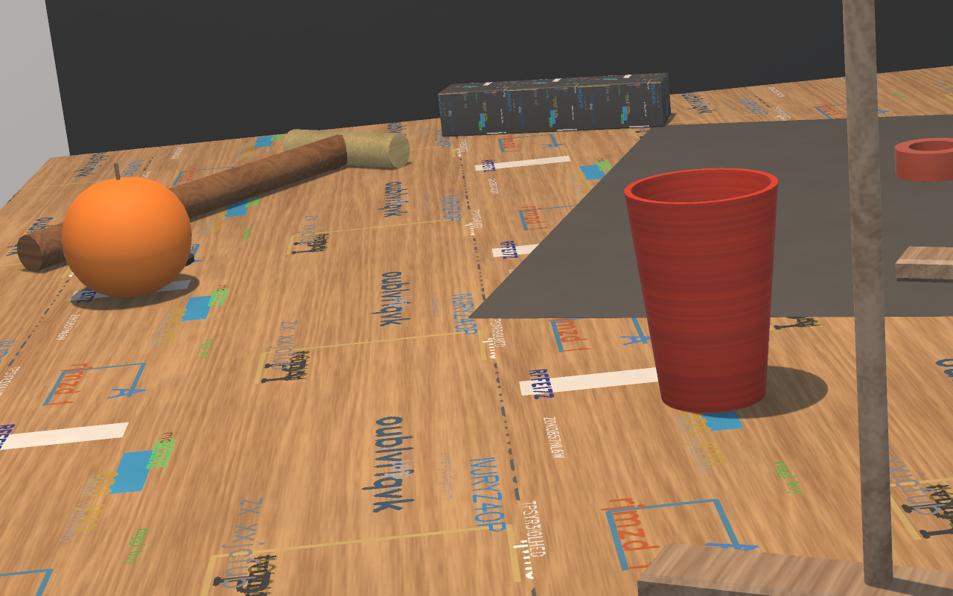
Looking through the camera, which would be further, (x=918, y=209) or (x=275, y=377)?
(x=918, y=209)

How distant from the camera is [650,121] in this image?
143.5 centimetres

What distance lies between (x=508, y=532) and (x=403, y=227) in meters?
0.524

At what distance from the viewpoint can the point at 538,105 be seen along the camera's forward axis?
1.454 metres

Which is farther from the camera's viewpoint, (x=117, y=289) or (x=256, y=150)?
(x=256, y=150)

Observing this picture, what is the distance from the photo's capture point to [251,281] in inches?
42.67

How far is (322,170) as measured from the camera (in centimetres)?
137.2

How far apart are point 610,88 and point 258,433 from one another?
0.693 m

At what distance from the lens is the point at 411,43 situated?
1.693 meters

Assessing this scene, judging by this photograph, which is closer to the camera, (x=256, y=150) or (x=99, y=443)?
(x=99, y=443)

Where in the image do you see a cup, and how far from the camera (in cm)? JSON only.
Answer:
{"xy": [706, 282], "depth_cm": 76.3}

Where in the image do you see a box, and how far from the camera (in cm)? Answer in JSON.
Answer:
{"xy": [555, 105], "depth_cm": 145.0}

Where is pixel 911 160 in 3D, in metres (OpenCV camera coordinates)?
(0.289, -0.091, 1.167)

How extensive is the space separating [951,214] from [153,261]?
1.591 ft

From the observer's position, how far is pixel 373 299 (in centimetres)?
101.9

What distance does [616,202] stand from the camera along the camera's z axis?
119.4 centimetres

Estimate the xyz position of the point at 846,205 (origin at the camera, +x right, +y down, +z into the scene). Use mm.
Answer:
(237, -59, 1126)

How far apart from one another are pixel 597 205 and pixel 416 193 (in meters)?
0.156

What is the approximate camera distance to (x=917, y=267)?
947 mm
